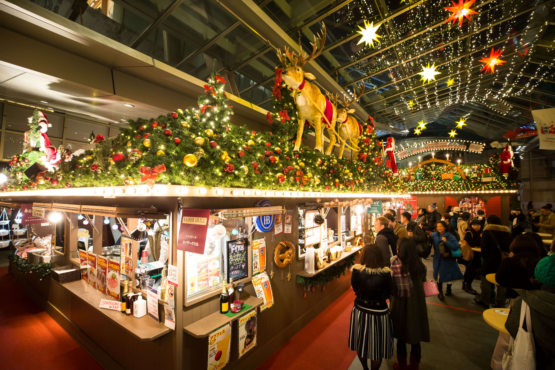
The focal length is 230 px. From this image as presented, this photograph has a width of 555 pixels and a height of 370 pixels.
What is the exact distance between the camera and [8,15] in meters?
2.51

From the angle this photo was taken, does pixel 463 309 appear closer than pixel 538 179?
Yes

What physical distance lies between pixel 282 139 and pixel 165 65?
2369 mm

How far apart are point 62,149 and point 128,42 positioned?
3.10m

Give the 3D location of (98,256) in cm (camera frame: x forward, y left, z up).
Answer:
(390, 300, -121)

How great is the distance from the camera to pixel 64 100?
148 inches

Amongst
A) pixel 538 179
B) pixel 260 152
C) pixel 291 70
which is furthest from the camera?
pixel 538 179

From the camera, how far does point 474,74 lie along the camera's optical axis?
946 cm

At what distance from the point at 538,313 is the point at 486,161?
71.9 ft

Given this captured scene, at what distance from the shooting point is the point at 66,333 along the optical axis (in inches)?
180

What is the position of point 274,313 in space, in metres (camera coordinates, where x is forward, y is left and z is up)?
(3.69, 0.04, -2.05)

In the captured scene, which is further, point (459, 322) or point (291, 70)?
point (459, 322)

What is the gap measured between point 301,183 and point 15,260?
8.09 metres

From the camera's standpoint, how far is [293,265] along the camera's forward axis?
4203 millimetres

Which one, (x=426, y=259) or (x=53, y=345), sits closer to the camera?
(x=53, y=345)

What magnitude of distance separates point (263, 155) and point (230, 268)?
1.55m

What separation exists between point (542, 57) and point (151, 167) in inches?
463

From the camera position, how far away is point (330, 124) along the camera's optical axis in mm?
4559

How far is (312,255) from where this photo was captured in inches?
173

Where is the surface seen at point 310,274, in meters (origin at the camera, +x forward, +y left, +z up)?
(4.21, -0.60, -1.63)

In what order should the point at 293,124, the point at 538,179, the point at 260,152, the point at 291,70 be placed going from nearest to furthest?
1. the point at 260,152
2. the point at 291,70
3. the point at 293,124
4. the point at 538,179

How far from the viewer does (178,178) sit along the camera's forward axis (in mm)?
1983

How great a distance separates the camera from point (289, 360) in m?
3.54
